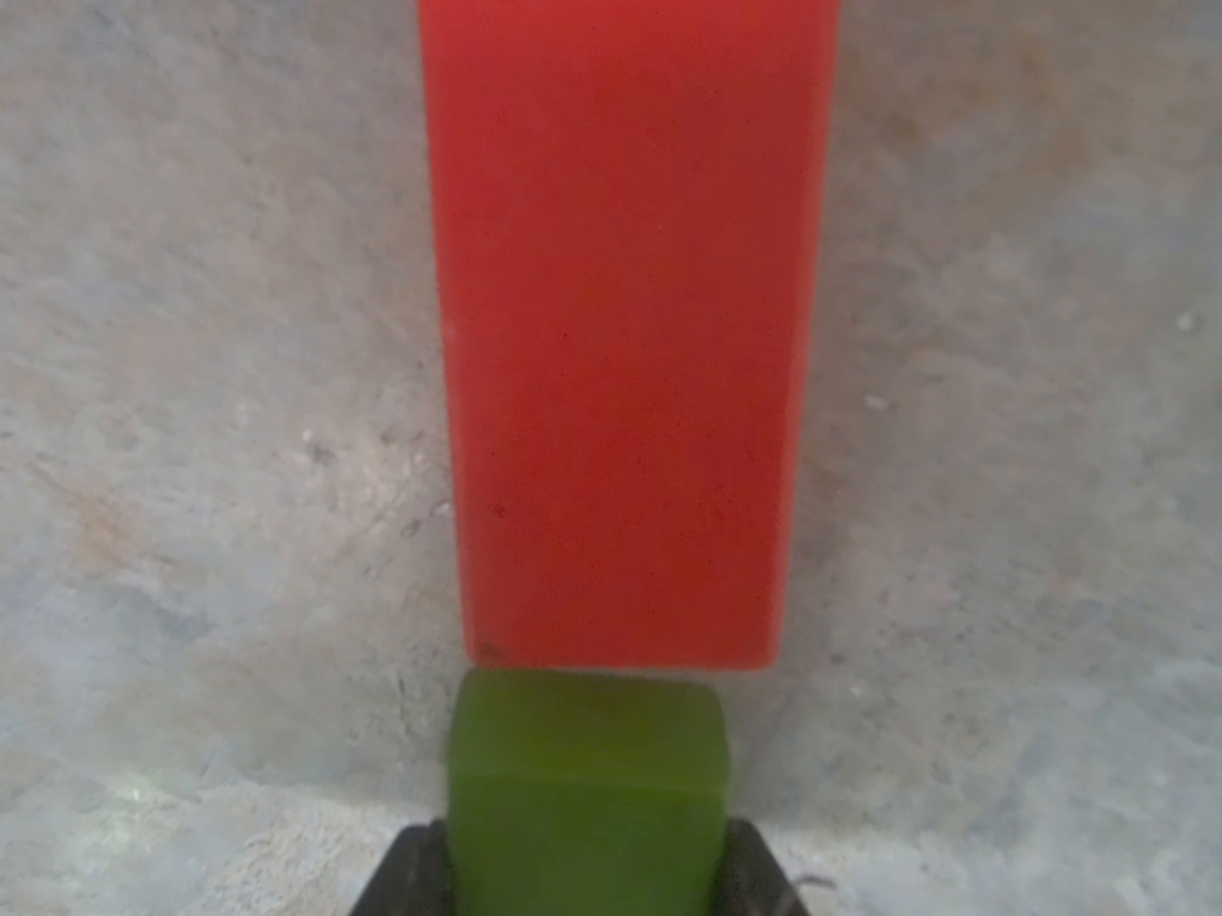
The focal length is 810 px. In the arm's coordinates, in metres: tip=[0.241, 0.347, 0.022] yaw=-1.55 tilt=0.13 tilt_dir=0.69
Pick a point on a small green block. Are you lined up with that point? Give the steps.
Small green block: pixel (586, 831)
Going straight down, the gripper lands at: (582, 850)
Error right in the image ≈ 0.001 m
Error up in the image ≈ 0.010 m
Image right, in the arm's axes = (cos(yaw), sin(yaw)) = (cos(-1.55), sin(-1.55)) = (0.021, -1.000)
Image up, in the arm's axes = (-sin(yaw), cos(yaw)) = (1.000, 0.021)
Move = error right × image right + error up × image up = 0.001 × (0.021, -1.000) + 0.010 × (1.000, 0.021) = (0.010, -0.001) m
New position = tip + move = (0.241, 0.347) + (0.010, -0.001) = (0.251, 0.346) m
Distance to move = √(0.010² + (-0.001)²) = 0.010 m
Lined up (within 0.02 m)? 0.010 < 0.02, so yes
